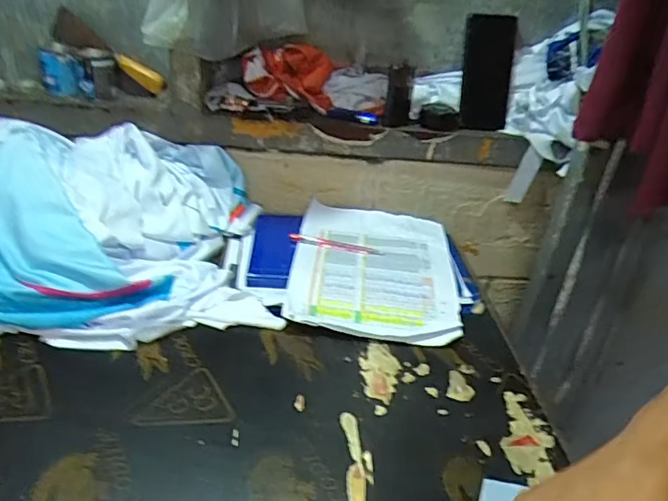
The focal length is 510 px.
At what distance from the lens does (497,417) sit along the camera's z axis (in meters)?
0.516

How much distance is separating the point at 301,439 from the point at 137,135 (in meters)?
0.472

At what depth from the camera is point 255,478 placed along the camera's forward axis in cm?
43.4

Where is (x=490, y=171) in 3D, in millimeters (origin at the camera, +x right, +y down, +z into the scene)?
(248, -126, 813)

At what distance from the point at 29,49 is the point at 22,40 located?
0.113ft

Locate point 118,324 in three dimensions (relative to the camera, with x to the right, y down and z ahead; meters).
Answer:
(-0.237, 0.081, 0.563)

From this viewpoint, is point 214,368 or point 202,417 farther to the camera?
point 214,368

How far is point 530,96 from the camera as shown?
0.787 m

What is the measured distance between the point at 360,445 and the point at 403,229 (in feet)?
1.276

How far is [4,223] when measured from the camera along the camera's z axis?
0.590 metres

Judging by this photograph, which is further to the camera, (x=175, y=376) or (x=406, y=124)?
(x=406, y=124)

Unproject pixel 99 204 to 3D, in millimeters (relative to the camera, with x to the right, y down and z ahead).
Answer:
(-288, -57, 630)

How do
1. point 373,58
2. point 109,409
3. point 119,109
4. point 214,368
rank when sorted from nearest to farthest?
point 109,409 < point 214,368 < point 119,109 < point 373,58

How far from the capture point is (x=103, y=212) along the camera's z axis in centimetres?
62.6

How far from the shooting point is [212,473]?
0.434m

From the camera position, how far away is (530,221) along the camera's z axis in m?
0.875

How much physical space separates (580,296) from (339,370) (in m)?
0.483

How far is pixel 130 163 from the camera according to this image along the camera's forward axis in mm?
689

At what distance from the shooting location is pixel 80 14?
708mm

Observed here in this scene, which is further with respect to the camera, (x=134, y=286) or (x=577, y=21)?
(x=577, y=21)

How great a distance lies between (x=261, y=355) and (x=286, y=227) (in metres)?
0.255

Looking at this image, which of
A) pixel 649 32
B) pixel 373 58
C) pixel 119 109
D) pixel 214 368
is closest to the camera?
pixel 214 368

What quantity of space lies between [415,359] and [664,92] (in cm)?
44.9
